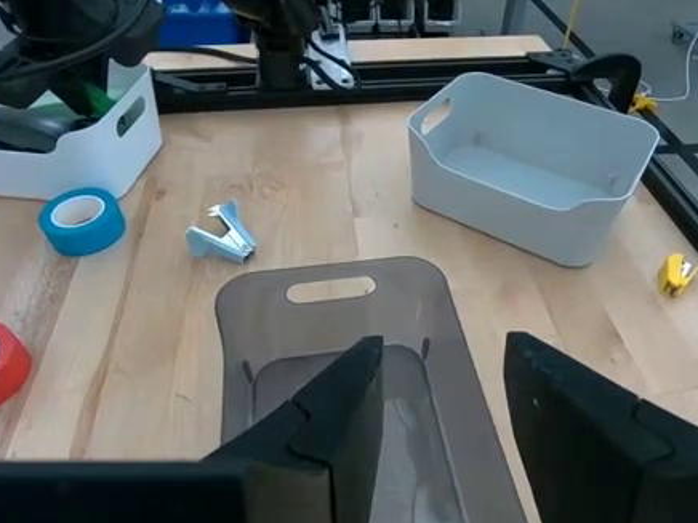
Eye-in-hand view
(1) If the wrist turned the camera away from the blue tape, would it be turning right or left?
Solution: Right.
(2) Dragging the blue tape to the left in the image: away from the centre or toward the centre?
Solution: Away from the centre.
